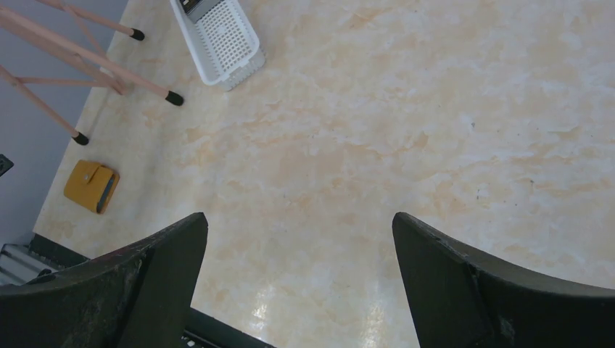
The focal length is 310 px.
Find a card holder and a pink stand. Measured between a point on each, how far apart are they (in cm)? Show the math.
Card holder: pixel (91, 186), depth ≈ 54.4 cm
Pink stand: pixel (172, 97), depth ≈ 52.2 cm
Gap in the image plane ≈ 21.5 cm
Depth gap = 54.4 − 52.2 = 2.2 cm
Distance = √(gap in the image plane² + depth gap²) = √(21.5² + 2.2²) = 21.6 cm
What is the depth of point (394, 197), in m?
0.362
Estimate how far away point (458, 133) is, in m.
0.355
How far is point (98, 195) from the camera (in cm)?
53.0
